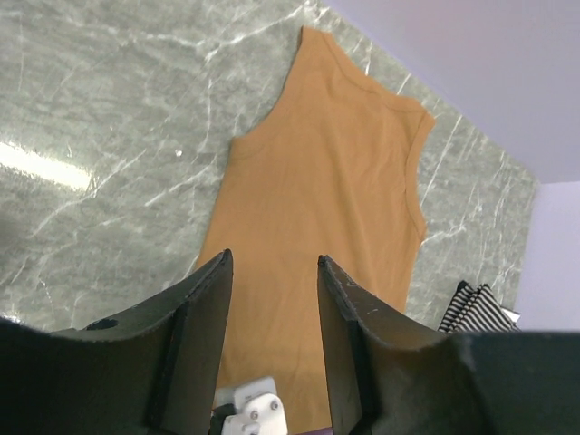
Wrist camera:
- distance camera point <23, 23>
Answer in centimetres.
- 30.9 centimetres
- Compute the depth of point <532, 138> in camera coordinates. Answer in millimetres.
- 665 millimetres
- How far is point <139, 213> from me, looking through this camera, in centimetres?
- 36.4 centimetres
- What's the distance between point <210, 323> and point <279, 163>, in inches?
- 14.0 inches
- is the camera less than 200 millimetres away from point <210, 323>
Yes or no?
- Yes
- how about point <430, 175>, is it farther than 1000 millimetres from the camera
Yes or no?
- No
